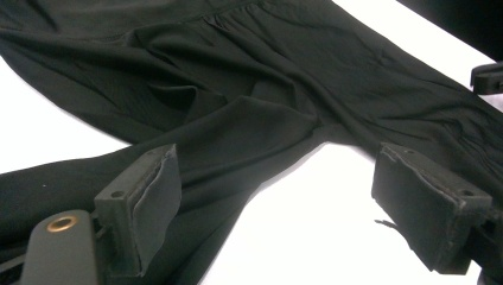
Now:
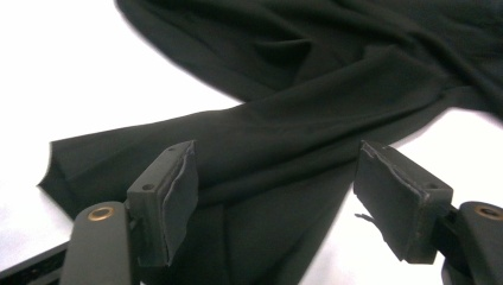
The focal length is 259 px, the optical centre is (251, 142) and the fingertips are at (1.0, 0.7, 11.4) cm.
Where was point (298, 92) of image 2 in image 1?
[184, 132]
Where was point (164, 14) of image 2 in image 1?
[50, 63]
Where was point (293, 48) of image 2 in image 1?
[181, 92]
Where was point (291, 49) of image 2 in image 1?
[180, 93]
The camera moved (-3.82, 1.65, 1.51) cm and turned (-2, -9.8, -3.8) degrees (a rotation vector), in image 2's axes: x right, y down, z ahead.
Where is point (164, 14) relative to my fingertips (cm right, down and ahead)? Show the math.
Same point in image 1: (50, 63)
Lens distortion: small
Without the rotation = (50, 63) rotated by (2, 9.8, 3.8) degrees = (117, 51)
Parallax in x = 117 - 164 = -47 px
Pixels from centre = 117 - 251 = -134 px
Depth = (focal length · move right - pixels from centre · move ahead) / parallax = (259 · (-3.82) - (-134) · 1.51) / (-47) = (-989.38 - (-202.34)) / (-47) = -787.04 / (-47) = 16.7 cm
Right of the camera = (x - centre x) · depth / focal length = (164 - 251) · 16.7 / 259 = -5.6 cm
Down from the camera = (y - centre y) · depth / focal length = (14 - 142) · 16.7 / 259 = -8.3 cm
From the fingertips = (right, down, depth) - fingertips = (-5.6, -8.3, 16.7) - (1.0, 0.7, 11.4) = (-6.6, -9.0, 5.3) cm
Between the fingers? no
